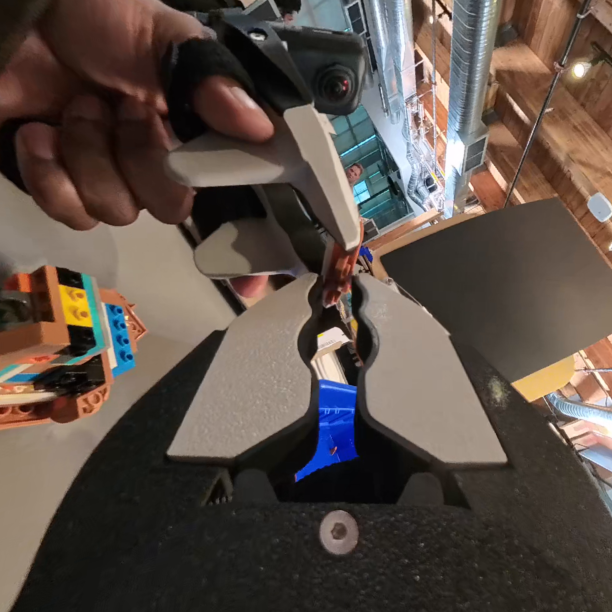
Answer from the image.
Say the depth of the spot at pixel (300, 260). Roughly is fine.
about 16 cm
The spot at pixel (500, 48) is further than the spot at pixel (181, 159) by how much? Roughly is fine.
about 328 cm
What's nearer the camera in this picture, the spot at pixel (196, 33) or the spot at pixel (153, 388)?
the spot at pixel (153, 388)
